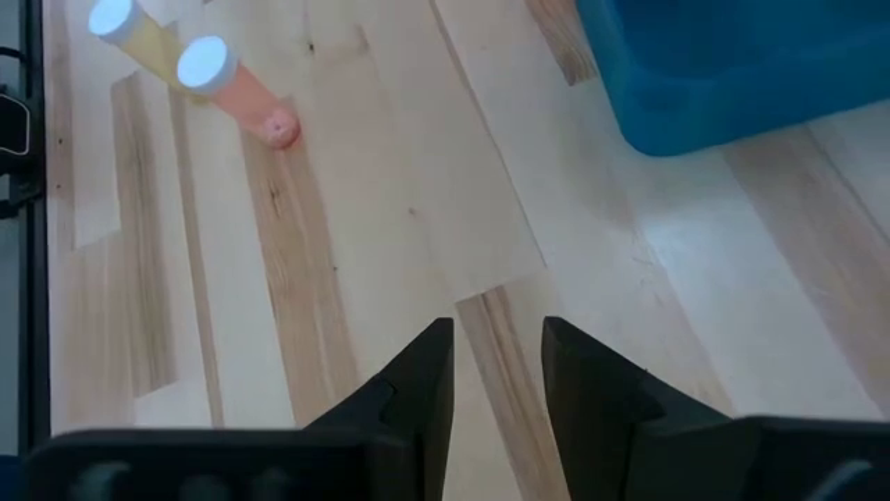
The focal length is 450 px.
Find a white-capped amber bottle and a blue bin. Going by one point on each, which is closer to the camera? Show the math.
White-capped amber bottle: pixel (212, 71), depth ~ 19.7 cm
Blue bin: pixel (684, 81), depth ~ 14.0 cm
Depths: 14.0 < 19.7
Closer: blue bin
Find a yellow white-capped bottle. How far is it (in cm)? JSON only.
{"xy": [121, 25], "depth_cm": 22.0}
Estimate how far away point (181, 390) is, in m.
0.228
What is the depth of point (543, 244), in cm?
20.3
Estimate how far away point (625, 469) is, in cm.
6.1
